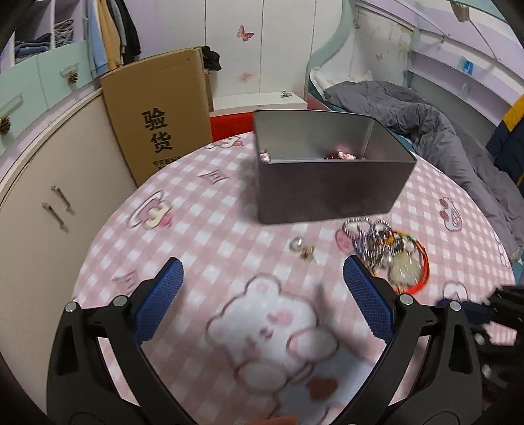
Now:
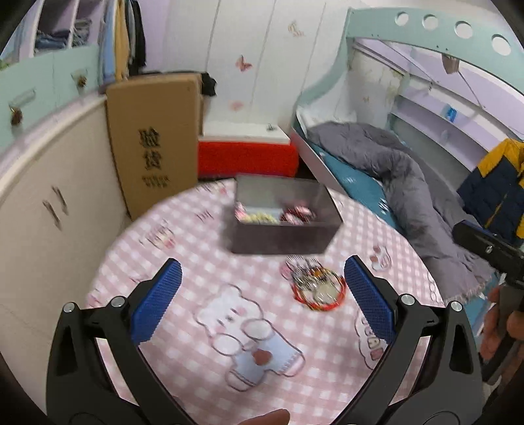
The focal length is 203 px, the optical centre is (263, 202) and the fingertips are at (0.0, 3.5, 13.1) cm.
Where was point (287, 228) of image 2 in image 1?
[340, 166]
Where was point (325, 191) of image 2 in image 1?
[377, 124]
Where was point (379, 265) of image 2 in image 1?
[451, 223]
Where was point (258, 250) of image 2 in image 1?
[298, 216]
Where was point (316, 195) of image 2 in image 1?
[366, 133]
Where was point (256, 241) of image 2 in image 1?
[293, 201]
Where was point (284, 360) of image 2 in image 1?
[356, 385]
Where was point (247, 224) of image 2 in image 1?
[279, 164]
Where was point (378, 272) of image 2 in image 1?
[453, 232]
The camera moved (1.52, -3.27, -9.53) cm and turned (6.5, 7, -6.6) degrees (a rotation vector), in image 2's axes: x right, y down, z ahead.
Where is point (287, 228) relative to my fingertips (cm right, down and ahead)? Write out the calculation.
Match in image 1: (340, 166)
Lens distortion: too large to triangulate
Estimated depth: about 23.8 cm
Right of the camera = (x - centre x) * depth / focal length = (287 - 263) * 23.8 / 203 = 2.8 cm
Down from the camera = (y - centre y) * depth / focal length = (228 - 202) * 23.8 / 203 = 3.0 cm
From the fingertips = (right, down, depth) - fingertips = (2.8, 3.0, 23.8) - (0.0, 3.5, 13.1) = (2.8, -0.5, 10.7) cm
Between the fingers? no
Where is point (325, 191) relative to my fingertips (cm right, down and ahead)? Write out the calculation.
Match in image 1: (377, 124)
Lens distortion: too large to triangulate
Estimated depth: about 31.4 cm
Right of the camera: about 9.8 cm
Down from the camera: about -1.8 cm
From the fingertips = (right, down, depth) - fingertips = (9.8, -1.8, 31.4) - (0.0, 3.5, 13.1) = (9.8, -5.3, 18.3) cm
Between the fingers? no
